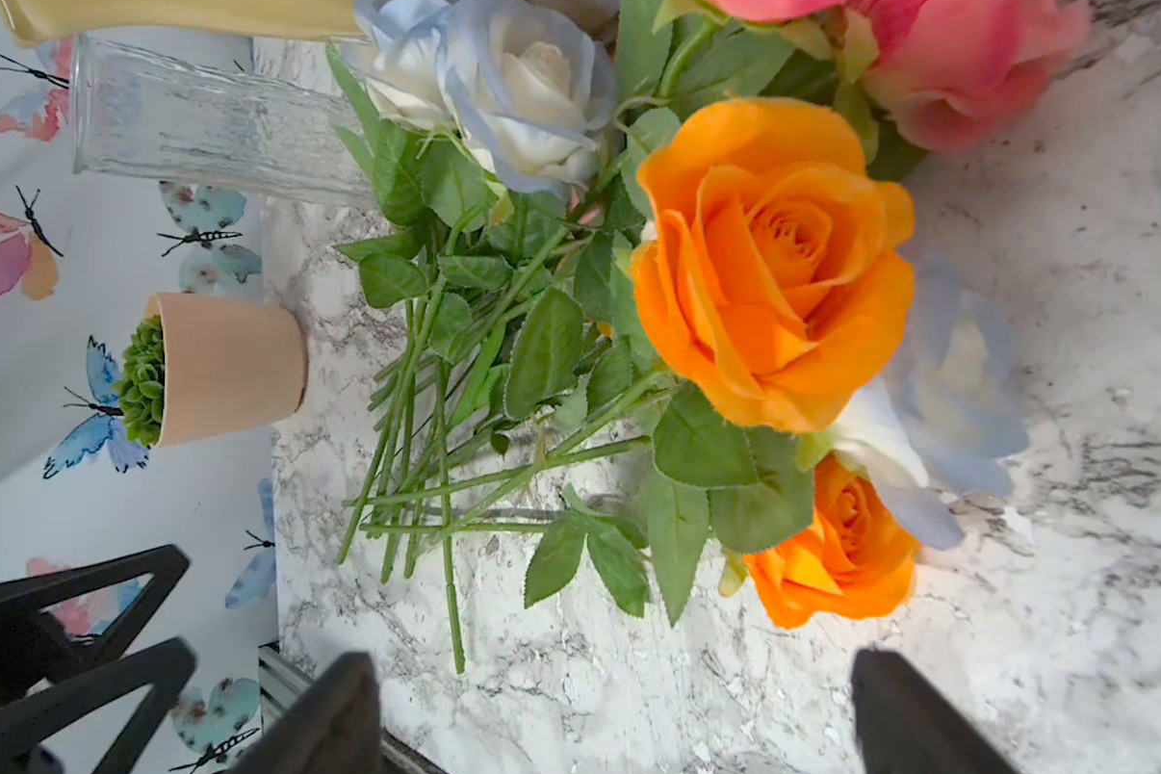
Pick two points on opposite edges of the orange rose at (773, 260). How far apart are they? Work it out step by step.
True size ≈ 7.7 cm
Opposite edges: (761, 424), (785, 100)
Size in the image = √((785 − 761)² + (424 − 100)²) = 325 px
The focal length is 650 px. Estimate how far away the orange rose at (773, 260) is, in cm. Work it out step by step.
Depth = focal length × true size ÷ size in the image = 650 × 7.7 ÷ 325 = 15.4 cm
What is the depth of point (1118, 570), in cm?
18.2
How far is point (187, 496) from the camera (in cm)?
74.4
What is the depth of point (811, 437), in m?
0.17
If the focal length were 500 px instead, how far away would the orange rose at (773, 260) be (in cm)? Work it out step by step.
Depth = focal length × true size ÷ size in the image = 500 × 7.7 ÷ 325 = 11.8 cm
